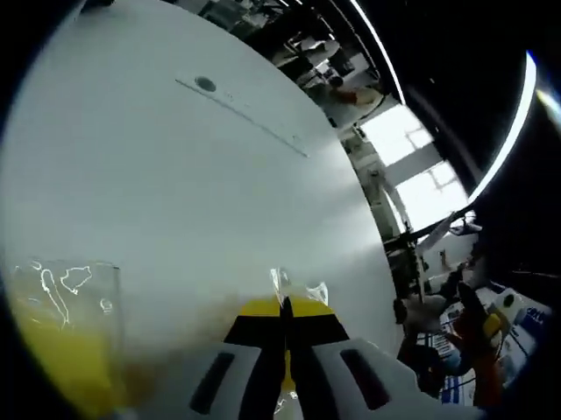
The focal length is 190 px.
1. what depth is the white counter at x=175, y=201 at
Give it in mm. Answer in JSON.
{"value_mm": 132}
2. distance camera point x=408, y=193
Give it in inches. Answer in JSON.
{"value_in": 154.4}
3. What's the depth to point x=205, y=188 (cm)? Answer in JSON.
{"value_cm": 16.1}
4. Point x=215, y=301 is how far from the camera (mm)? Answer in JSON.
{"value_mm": 123}
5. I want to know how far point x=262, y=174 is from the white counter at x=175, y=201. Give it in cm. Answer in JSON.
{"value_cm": 12.9}
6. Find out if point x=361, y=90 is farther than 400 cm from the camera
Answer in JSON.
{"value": false}
